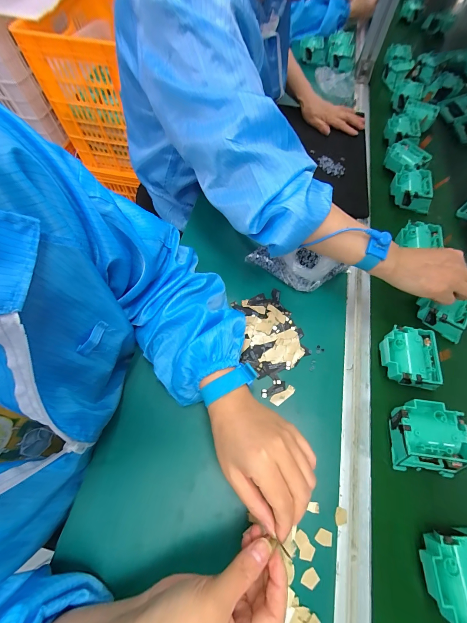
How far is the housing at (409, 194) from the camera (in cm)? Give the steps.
Edges: (420, 168), (420, 214)
Actual span ≈ 9.0 cm
Span in the image = 214 - 168 = 46 px
Focal length ≈ 260 px
Distance = focal length × actual span / span in the image = 260 × 9.0 / 46 = 50.9 cm
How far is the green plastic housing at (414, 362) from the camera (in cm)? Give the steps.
Edges: (380, 358), (439, 358)
Actual span ≈ 8.3 cm
Span in the image = 439 - 380 = 59 px
Distance = focal length × actual span / span in the image = 260 × 8.3 / 59 = 36.6 cm
